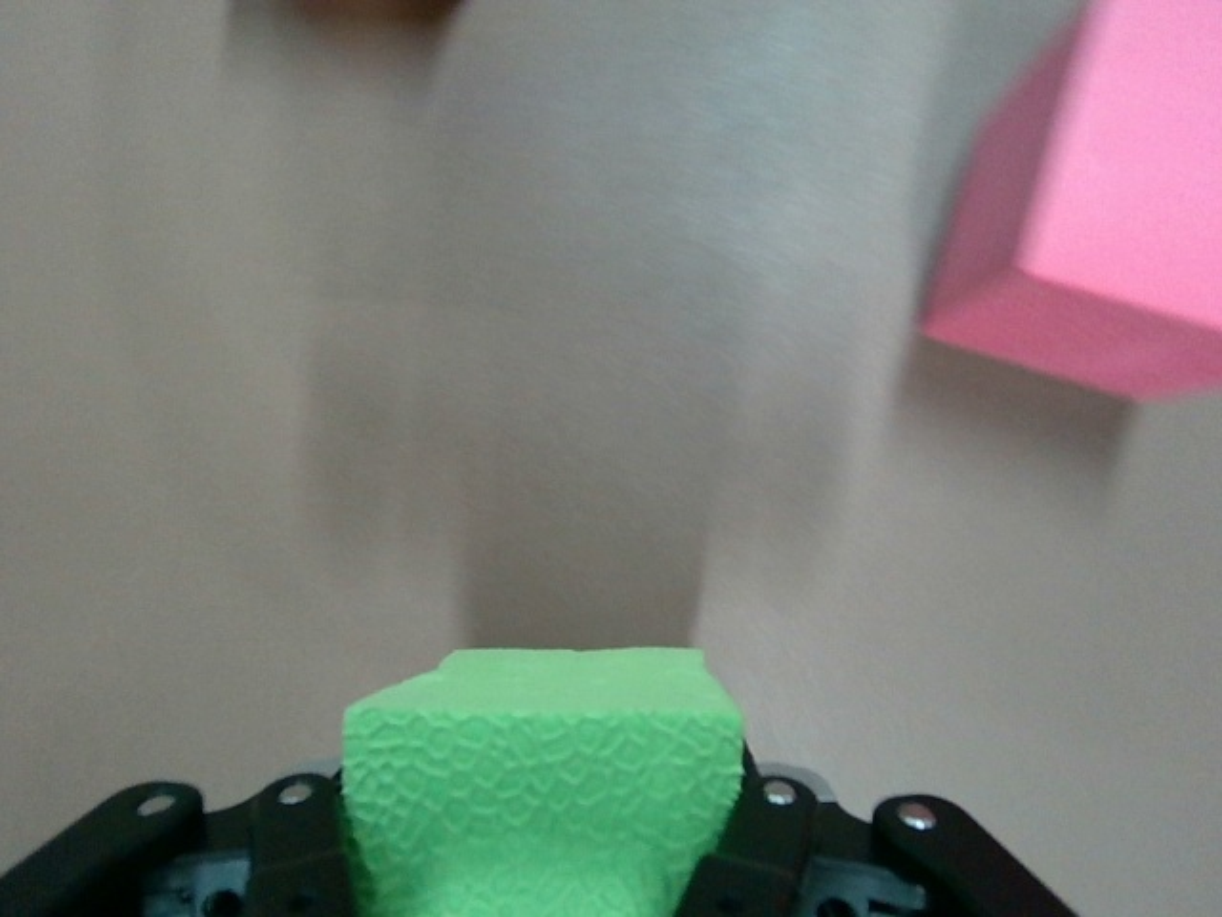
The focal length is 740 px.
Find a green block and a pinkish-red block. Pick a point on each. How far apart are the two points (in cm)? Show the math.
Green block: pixel (524, 782), depth ~ 11.1 cm
Pinkish-red block: pixel (1079, 272), depth ~ 13.6 cm
Gap across the image ~ 13.0 cm
Depth gap = 13.6 - 11.1 = 2.5 cm
Straight-line distance = sqrt(gap across the image**2 + depth gap**2) = sqrt(13.0**2 + 2.5**2) = 13.2 cm
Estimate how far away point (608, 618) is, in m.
0.199
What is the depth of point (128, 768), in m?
0.208
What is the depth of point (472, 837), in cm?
11.0
